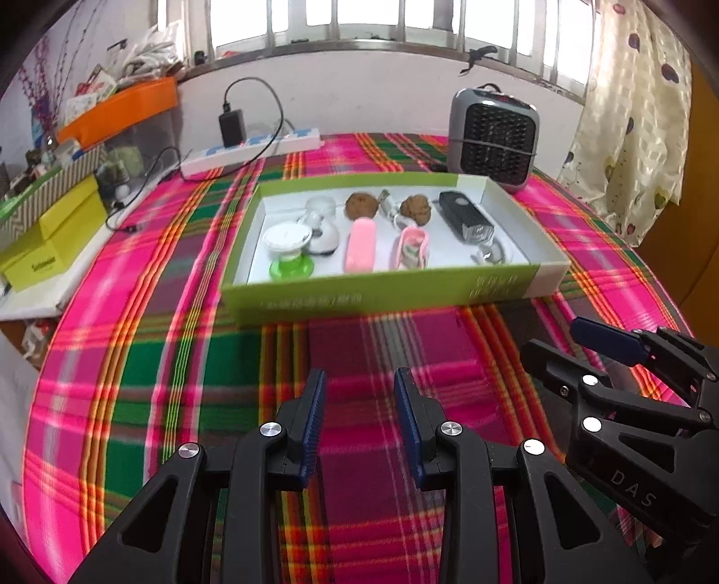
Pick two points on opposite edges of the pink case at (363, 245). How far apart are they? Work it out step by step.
Actual span: about 2.0 cm
Edges: (346, 244), (376, 247)
Span in the image = sqrt((376 - 346)^2 + (247 - 244)^2) = 30 px
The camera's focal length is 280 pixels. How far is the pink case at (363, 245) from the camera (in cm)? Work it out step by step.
Distance from the camera = focal length * actual span / span in the image = 280 * 2.0 / 30 = 18.7 cm
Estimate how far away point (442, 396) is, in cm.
13.8
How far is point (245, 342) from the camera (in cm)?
16.0
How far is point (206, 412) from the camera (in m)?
0.128
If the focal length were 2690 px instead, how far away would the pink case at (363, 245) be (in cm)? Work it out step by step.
Distance from the camera = focal length * actual span / span in the image = 2690 * 2.0 / 30 = 179.3 cm
